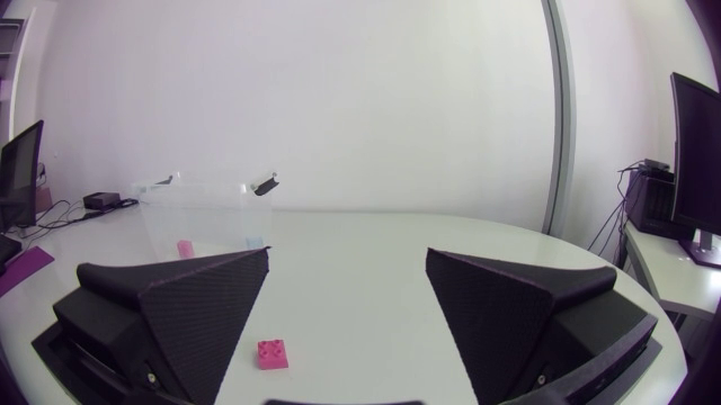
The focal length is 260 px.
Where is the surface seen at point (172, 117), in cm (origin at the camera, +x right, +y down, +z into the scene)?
(-66.9, -27.2, 77.2)

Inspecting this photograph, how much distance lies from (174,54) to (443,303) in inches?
43.42

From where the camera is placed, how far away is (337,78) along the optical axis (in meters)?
0.722

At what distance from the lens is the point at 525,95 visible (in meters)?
0.691

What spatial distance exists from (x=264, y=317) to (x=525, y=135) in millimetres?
915

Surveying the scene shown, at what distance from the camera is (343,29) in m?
0.682

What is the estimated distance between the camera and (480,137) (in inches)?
29.15

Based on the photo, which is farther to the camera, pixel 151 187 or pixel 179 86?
pixel 179 86

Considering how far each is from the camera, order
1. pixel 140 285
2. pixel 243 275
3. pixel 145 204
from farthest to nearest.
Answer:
pixel 145 204 → pixel 243 275 → pixel 140 285

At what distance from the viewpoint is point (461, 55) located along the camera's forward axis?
0.680 metres

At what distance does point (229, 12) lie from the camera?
67.2 cm

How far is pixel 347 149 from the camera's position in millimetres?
774

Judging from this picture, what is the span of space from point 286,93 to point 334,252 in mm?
505

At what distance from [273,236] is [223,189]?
0.283 m

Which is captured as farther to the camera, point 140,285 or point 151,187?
point 151,187

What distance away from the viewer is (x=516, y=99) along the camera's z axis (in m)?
0.699

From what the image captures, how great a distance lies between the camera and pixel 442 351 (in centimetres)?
25.6

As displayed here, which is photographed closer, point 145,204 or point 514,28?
point 145,204

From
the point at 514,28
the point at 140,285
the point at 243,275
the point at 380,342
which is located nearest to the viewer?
the point at 140,285

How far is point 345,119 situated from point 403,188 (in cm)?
27.9

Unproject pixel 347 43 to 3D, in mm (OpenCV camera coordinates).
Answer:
(-9, -448, 693)

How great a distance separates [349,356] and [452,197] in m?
0.652

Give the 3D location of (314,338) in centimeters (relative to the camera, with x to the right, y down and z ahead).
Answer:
(-4.6, 19.3, 29.1)
